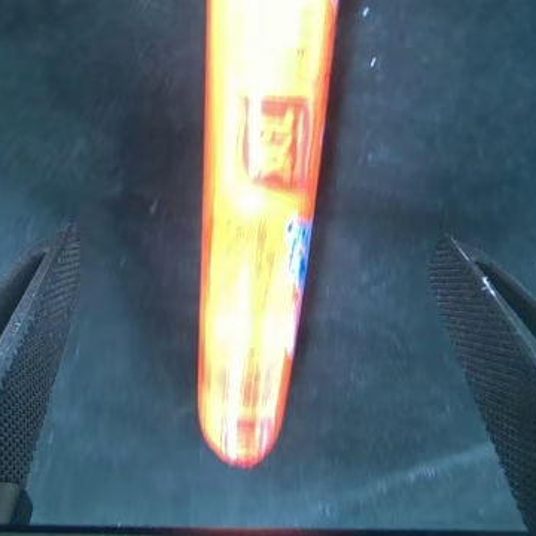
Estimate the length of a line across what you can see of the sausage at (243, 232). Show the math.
True size ≈ 2.7 cm
Opposite edges: (202, 231), (309, 234)
Size in the image = √((309 − 202)² + (234 − 231)²) = 107 px
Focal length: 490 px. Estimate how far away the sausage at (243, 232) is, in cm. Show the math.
Distance = focal length × true size / size in the image = 490 × 2.7 / 107 = 12.4 cm
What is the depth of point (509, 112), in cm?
12.7
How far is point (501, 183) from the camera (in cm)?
13.6
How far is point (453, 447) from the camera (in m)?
0.181
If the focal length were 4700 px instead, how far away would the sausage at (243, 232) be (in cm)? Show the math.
Distance = focal length × true size / size in the image = 4700 × 2.7 / 107 = 118.6 cm
